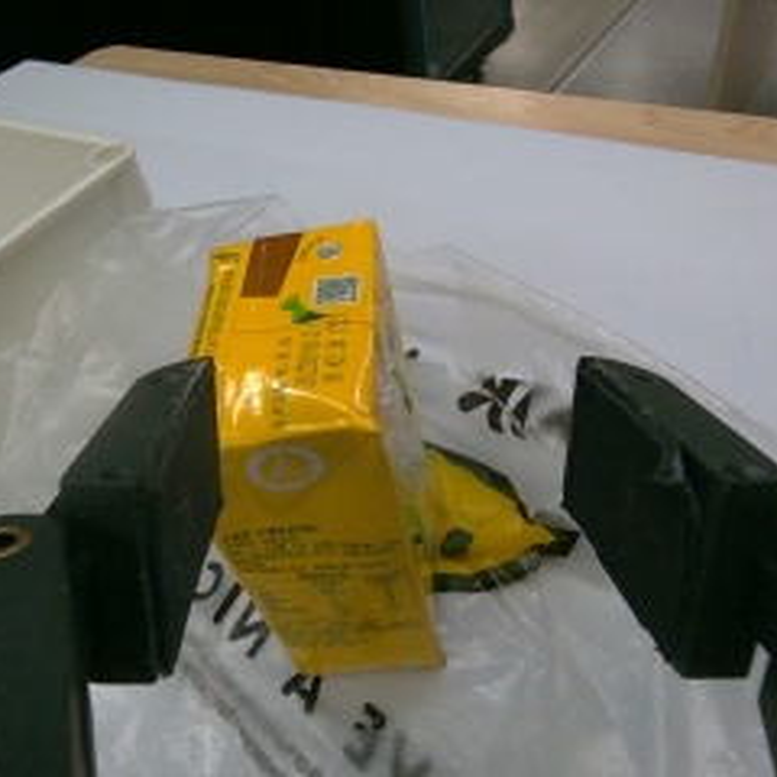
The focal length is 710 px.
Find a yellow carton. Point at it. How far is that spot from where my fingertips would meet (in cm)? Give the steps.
Where the fingertips would meet: pixel (410, 428), depth ≈ 11.2 cm
Yellow carton: pixel (325, 464), depth ≈ 12.9 cm
Forward = object depth - fingertip depth = 12.9 - 11.2 = 1.7 cm
Right of the fingertips ≈ -1.4 cm
Down from the fingertips ≈ 0.7 cm
Straight-line distance = √(forward² + right² + down²) = √(1.7² + (-1.4)² + 0.7²) = 2.3 cm
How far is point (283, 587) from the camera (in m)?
0.160
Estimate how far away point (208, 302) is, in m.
0.152
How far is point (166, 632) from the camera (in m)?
0.075
